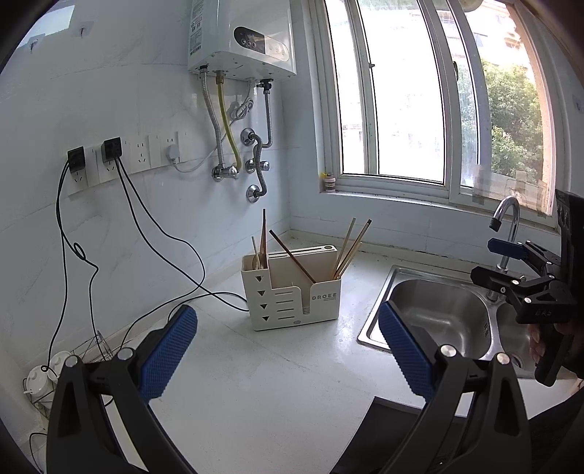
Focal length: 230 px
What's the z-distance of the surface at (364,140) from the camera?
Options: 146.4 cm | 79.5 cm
79.5 cm
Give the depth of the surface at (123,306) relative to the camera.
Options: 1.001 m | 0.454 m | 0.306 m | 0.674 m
0.454 m
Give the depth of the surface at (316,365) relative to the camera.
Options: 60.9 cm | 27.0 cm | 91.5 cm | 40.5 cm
40.5 cm
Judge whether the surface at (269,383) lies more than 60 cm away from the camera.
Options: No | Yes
No
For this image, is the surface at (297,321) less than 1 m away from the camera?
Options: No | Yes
Yes
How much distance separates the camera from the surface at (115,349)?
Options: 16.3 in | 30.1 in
16.3 in
